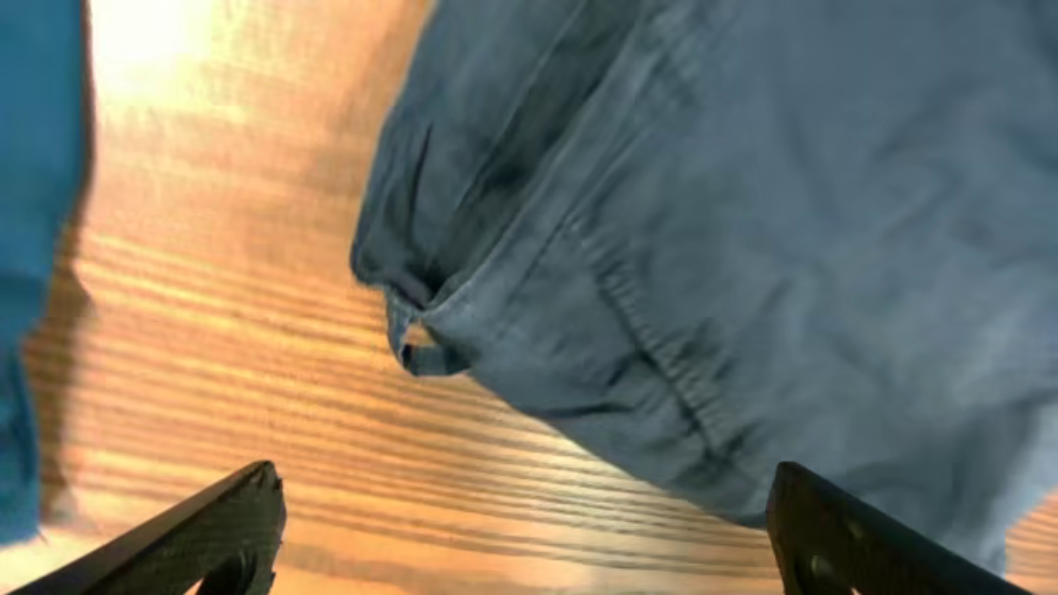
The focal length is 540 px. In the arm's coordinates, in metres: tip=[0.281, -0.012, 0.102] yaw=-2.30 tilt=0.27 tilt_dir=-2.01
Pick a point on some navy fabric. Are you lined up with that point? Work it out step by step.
Navy fabric: at (42, 25)
Spot straight below the gripper: (448, 277)
Error right in the picture ~ -0.104 m
Error up in the picture ~ 0.080 m
Picture right, in the arm's axes = (cos(yaw), sin(yaw)) = (cos(-2.30), sin(-2.30)) = (-0.666, -0.746)
Picture up, in the arm's axes = (-sin(yaw), cos(yaw)) = (0.746, -0.666)
Move = error right * picture right + error up * picture up = -0.104 * (-0.666, -0.746) + 0.080 * (0.746, -0.666) = (0.129, 0.024) m
Target = tip + move = (0.281, -0.012) + (0.129, 0.024) = (0.410, 0.012) m
Distance to move = sqrt(0.129**2 + 0.024**2) = 0.131 m
Lined up (within 0.02 m)? 0.131 >= 0.02, so no
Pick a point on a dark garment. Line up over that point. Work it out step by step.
Dark garment: at (706, 230)
Spot straight below the gripper: (448, 277)
Error right in the picture ~ 0.109 m
Error up in the picture ~ 0.012 m
Picture right, in the arm's axes = (cos(yaw), sin(yaw)) = (cos(-2.30), sin(-2.30)) = (-0.666, -0.746)
Picture up, in the arm's axes = (-sin(yaw), cos(yaw)) = (0.746, -0.666)
Move = error right * picture right + error up * picture up = 0.109 * (-0.666, -0.746) + 0.012 * (0.746, -0.666) = (-0.064, -0.089) m
Target = tip + move = (0.281, -0.012) + (-0.064, -0.089) = (0.217, -0.101) m
Distance to move = sqrt((-0.064)**2 + (-0.089)**2) = 0.110 m
Lined up already (within 0.02 m)? 0.110 >= 0.02, so no
